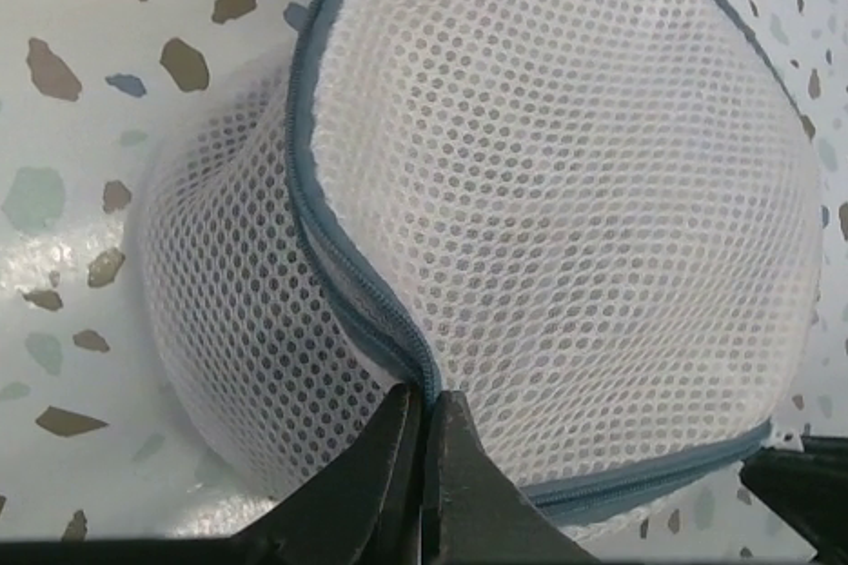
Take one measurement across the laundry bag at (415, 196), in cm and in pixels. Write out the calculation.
Real size ≈ 20.0 cm
Edges: (156, 165), (819, 246)
Apparent size = √((819 - 156)² + (246 - 165)²) = 668 px
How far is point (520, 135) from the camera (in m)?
0.167
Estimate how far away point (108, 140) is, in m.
0.223
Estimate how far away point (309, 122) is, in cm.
13.8
